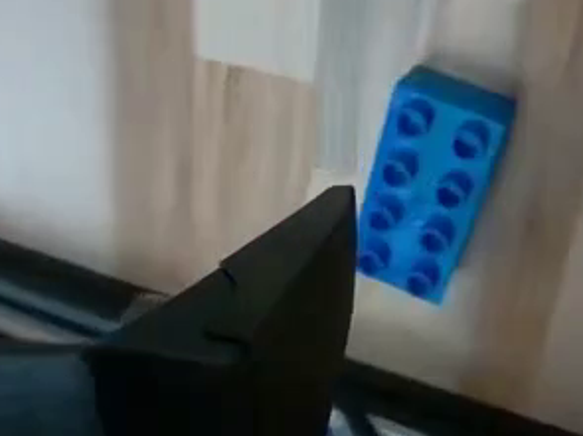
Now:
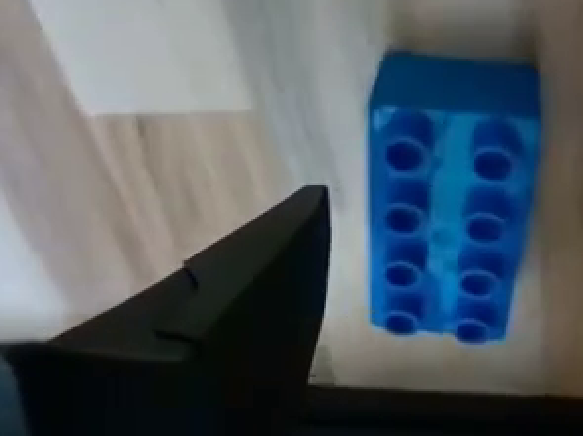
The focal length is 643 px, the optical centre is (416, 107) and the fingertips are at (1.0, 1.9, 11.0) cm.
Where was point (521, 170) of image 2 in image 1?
[484, 155]
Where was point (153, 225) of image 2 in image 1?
[208, 157]
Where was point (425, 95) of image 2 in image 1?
[436, 92]
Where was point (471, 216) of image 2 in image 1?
[441, 184]
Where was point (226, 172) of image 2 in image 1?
[277, 127]
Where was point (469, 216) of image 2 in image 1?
[440, 184]
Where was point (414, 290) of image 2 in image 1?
[386, 238]
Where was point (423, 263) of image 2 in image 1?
[399, 217]
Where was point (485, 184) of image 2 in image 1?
[458, 164]
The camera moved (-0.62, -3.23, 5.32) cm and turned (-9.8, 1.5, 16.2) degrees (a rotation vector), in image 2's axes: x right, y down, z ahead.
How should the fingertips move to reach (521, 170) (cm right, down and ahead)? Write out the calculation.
Same point in image 1: (484, 155)
Lens distortion: small
With the camera's turn undone = (484, 155) rotated by (9.8, -1.5, -16.2) degrees = (463, 28)
Shift in y = 28 - 170 = -142 px
Pixels from centre = 28 - 107 = -79 px
Depth = (focal length × move down - pixels from centre × move ahead) / shift = (643 × (-3.23) - (-79) × 5.32) / (-142) = (-2076.89 - (-420.28)) / (-142) = -1656.61 / (-142) = 11.7 cm
Right of the camera = (x - centre x) × depth / focal length = (521 - 416) × 11.7 / 643 = 1.9 cm
Down from the camera = (y - centre y) × depth / focal length = (170 - 107) × 11.7 / 643 = 1.1 cm
Offset = (right, down, depth) - fingertips = (1.9, 1.1, 11.7) - (1.0, 1.9, 11.0) = (0.9, -0.8, 0.7) cm
Would closing now pinch that exact spot? maybe
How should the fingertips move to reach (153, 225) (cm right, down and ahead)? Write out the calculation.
Same point in image 1: (208, 157)
Lens distortion: small
With the camera's turn undone = (208, 157) rotated by (9.8, -1.5, -16.2) degrees = (198, 107)
Shift in y = 107 - 225 = -118 px
Pixels from centre = 107 - 107 = 0 px
Depth = (focal length × move down - pixels from centre × move ahead) / shift = (643 × (-3.23) - 0 × 5.32) / (-118) = (-2076.89 - 0) / (-118) = -2076.89 / (-118) = 17.6 cm
Right of the camera = (x - centre x) × depth / focal length = (153 - 416) × 17.6 / 643 = -7.2 cm
Down from the camera = (y - centre y) × depth / focal length = (225 - 107) × 17.6 / 643 = 3.2 cm
Offset = (right, down, depth) - fingertips = (-7.2, 3.2, 17.6) - (1.0, 1.9, 11.0) = (-8.2, 1.3, 6.6) cm
Would closing now pinch that exact spot? no
